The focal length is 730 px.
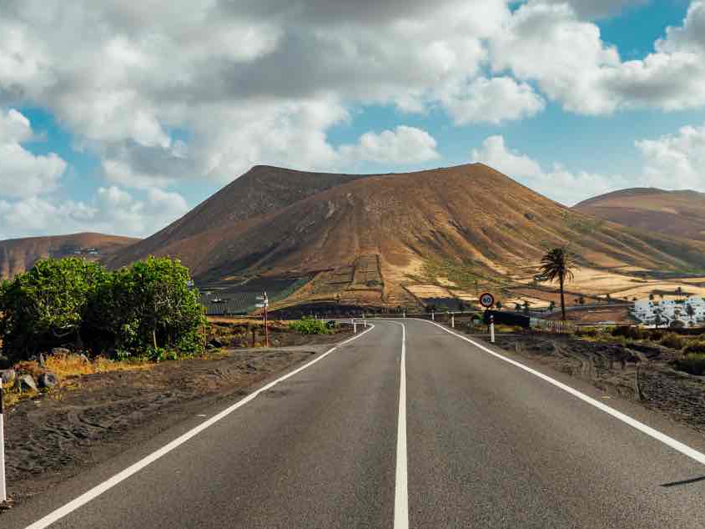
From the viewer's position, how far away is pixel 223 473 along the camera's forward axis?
27.7ft

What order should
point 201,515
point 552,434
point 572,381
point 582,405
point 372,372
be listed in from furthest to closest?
point 372,372 > point 572,381 > point 582,405 > point 552,434 > point 201,515

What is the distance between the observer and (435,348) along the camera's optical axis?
1273 inches

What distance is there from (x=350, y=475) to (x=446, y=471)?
3.48 feet

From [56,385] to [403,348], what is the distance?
58.4 feet

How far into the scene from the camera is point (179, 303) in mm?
31736

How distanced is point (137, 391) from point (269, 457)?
30.0 feet

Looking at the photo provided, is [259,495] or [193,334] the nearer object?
[259,495]

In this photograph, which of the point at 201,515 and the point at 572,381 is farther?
the point at 572,381

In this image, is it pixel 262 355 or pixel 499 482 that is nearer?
pixel 499 482

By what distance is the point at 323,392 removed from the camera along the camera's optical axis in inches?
655

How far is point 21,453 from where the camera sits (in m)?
10.3

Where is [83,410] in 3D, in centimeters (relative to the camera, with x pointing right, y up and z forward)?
(-504, -276, 1414)

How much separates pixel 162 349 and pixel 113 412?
55.9ft

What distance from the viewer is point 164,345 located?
31617mm

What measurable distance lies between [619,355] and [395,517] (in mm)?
21359

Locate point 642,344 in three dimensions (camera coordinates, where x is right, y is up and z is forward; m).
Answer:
(13.41, -3.71, 32.95)

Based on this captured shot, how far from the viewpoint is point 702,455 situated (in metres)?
8.39

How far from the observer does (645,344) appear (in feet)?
109

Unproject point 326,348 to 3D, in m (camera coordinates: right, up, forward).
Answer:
(-1.21, -4.15, 36.10)

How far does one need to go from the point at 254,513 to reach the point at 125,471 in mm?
2769

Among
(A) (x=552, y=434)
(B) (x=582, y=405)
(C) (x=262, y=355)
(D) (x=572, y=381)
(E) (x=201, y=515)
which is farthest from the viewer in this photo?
(C) (x=262, y=355)

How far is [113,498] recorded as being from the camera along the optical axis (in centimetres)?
746
